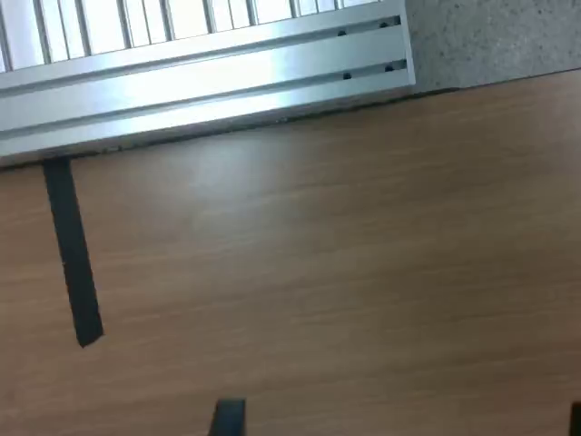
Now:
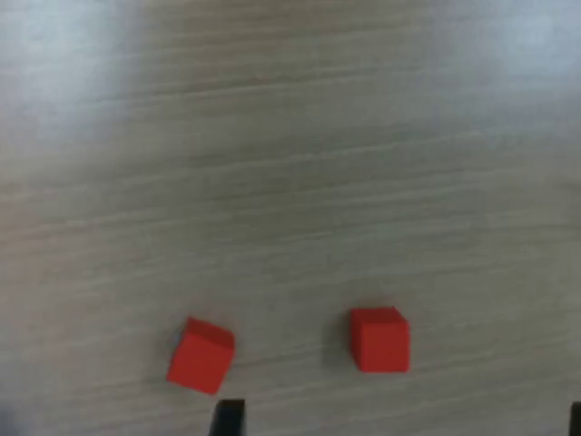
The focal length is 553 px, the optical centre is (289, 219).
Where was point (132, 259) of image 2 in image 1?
[414, 421]
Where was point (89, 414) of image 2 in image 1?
out of view
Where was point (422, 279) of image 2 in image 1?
out of view
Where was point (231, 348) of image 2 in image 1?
out of view
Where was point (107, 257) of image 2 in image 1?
[400, 419]
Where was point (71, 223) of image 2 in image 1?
[379, 398]
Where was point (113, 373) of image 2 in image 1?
out of view
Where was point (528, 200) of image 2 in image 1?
out of view
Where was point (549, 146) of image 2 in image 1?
out of view
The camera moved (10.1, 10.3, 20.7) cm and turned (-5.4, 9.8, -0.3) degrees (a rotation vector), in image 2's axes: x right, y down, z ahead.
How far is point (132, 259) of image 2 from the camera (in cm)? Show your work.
Match in image 1: (414, 421)
Lens distortion: small
Without the rotation = (414, 421) rotated by (5.4, -9.8, 0.3) degrees = (314, 360)
Shift in x = 314 - 132 = 182 px
Pixels from centre = 314 - 289 = 25 px
Depth = (focal length * move right - pixels from centre * move ahead) / shift = (553 * 10.1 - 25 * 20.7) / 182 = (5585.3 - 517.5) / 182 = 5067.8 / 182 = 27.8 cm
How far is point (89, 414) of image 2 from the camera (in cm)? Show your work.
Match in image 1: out of view, so can't triangulate
Estimated depth ≈ 29.0 cm
